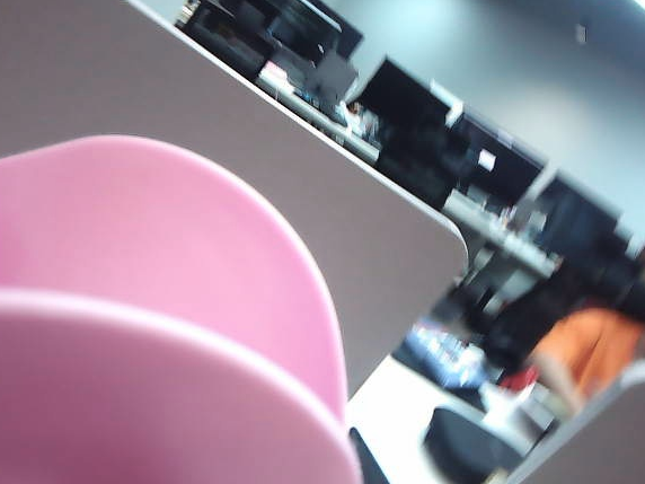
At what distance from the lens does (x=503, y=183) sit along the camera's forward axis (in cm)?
312.5

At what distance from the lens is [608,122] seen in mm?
4374

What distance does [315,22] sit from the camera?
2881 millimetres

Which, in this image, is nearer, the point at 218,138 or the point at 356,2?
the point at 218,138

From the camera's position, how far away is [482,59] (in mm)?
4744

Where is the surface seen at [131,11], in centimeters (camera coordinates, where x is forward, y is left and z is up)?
(39.6, 14.7, 17.6)

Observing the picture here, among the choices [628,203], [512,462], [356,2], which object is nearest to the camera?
[512,462]

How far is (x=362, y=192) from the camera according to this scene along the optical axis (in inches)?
16.99

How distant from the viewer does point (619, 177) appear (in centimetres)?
433.8

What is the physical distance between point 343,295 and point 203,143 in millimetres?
180

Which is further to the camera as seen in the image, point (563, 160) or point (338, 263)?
point (563, 160)

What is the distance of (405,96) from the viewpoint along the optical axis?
2910 millimetres

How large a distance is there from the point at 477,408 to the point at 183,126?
0.847 meters

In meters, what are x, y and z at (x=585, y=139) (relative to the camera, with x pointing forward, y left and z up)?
(4.440, -2.245, 0.875)

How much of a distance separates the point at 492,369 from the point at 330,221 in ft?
2.937

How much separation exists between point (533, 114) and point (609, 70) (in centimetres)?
66.1

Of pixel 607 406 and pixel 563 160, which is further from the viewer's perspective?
pixel 563 160

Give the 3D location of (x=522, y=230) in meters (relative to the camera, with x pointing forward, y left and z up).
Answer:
(3.211, -1.241, 0.070)

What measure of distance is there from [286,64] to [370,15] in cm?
247.7

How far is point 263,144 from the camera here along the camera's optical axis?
0.423 m

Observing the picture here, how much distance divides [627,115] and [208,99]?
4801 millimetres

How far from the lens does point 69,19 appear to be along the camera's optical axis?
400mm

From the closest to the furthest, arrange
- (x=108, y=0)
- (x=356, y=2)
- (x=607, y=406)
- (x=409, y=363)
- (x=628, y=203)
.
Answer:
(x=108, y=0) → (x=607, y=406) → (x=409, y=363) → (x=628, y=203) → (x=356, y=2)
